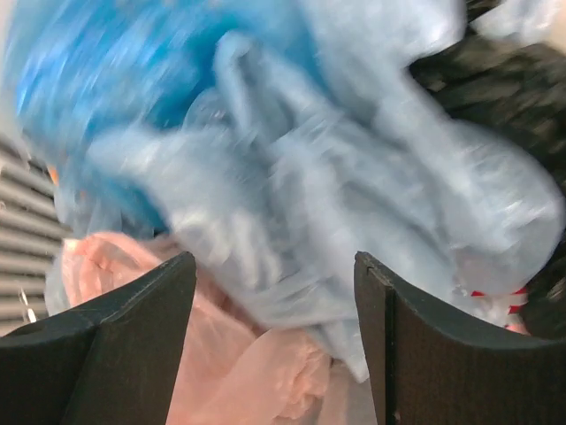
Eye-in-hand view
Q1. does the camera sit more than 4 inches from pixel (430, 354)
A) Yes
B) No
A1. B

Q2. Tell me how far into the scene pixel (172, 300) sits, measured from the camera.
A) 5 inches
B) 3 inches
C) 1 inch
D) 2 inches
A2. A

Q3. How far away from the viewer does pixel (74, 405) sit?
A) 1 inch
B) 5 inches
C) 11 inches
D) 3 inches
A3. D

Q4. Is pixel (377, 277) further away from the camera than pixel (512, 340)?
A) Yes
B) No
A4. A

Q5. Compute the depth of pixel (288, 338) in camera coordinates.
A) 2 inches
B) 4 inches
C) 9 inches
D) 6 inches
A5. C

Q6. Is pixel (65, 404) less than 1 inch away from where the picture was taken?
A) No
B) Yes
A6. A

